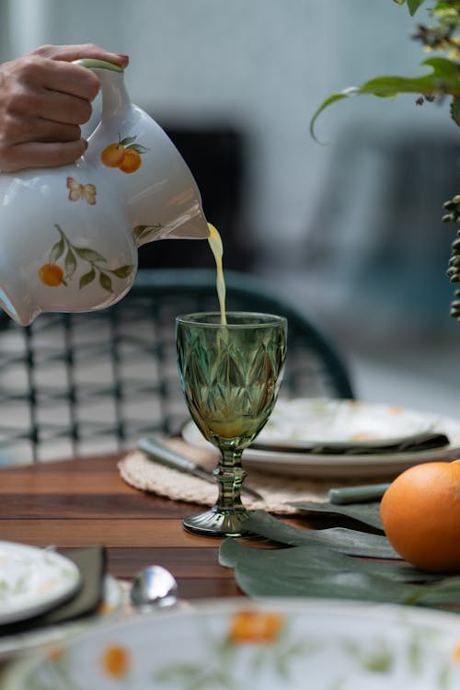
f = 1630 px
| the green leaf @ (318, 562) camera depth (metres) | 1.1 |
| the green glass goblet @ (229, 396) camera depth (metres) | 1.2 |
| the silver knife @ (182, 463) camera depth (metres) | 1.4 |
